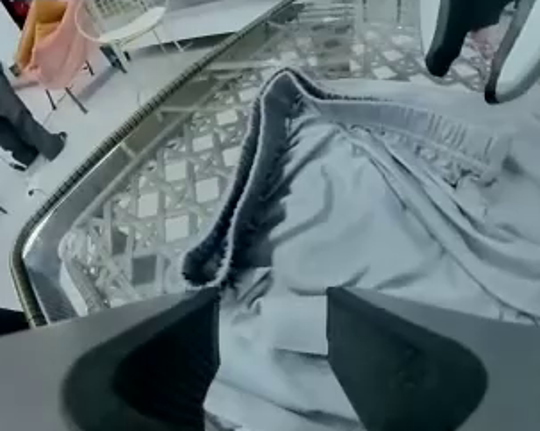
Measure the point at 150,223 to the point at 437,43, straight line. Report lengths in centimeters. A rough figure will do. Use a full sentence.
The distance of the point at 150,223 from the point at 437,43 is about 25 cm.
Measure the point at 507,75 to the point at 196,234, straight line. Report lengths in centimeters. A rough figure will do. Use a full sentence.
The distance of the point at 507,75 from the point at 196,234 is about 22 cm.
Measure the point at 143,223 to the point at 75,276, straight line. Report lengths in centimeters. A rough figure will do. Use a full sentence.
The distance of the point at 143,223 from the point at 75,276 is about 8 cm.
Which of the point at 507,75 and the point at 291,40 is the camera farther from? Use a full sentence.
Checking the point at 507,75 against the point at 291,40, the farther from the camera turns out to be the point at 291,40.
